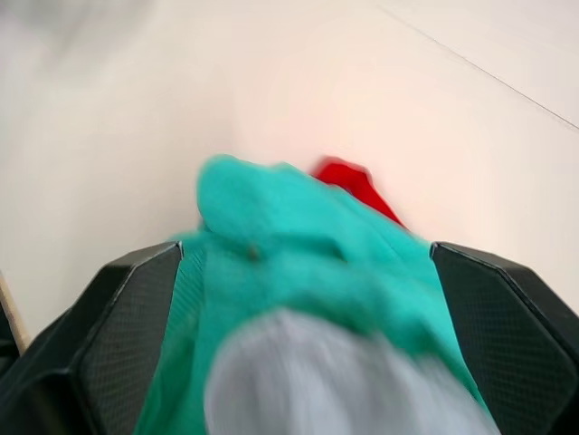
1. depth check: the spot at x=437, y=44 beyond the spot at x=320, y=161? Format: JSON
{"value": true}
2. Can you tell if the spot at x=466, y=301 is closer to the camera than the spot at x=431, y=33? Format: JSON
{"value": true}
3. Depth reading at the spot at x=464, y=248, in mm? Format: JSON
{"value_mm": 95}
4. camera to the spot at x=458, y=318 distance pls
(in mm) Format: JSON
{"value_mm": 90}
